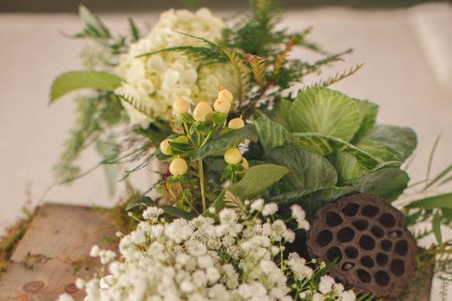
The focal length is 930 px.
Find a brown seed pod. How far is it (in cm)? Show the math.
Position in the image: (364, 244)
Opposite edges: (318, 209), (409, 277)
Span in the image = √((409 - 318)² + (277 - 209)²) = 114 px
True span ≈ 8.3 cm
Distance = focal length · true span / span in the image = 930 · 8.3 / 114 = 67.7 cm
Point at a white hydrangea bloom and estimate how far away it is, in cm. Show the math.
Position in the image: (173, 66)
Opposite edges: (125, 109), (221, 20)
Span in the image = √((221 - 125)² + (109 - 20)²) = 131 px
True span ≈ 11.0 cm
Distance = focal length · true span / span in the image = 930 · 11.0 / 131 = 78.1 cm
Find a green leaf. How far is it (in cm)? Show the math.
Position in the image: (332, 147)
Opposite edges: (292, 135), (377, 161)
Span in the image = √((377 - 292)² + (161 - 135)²) = 89 px
True span ≈ 6.6 cm
Distance = focal length · true span / span in the image = 930 · 6.6 / 89 = 69.0 cm
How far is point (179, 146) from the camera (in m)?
0.652
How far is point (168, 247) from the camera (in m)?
0.629
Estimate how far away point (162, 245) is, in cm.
62.0
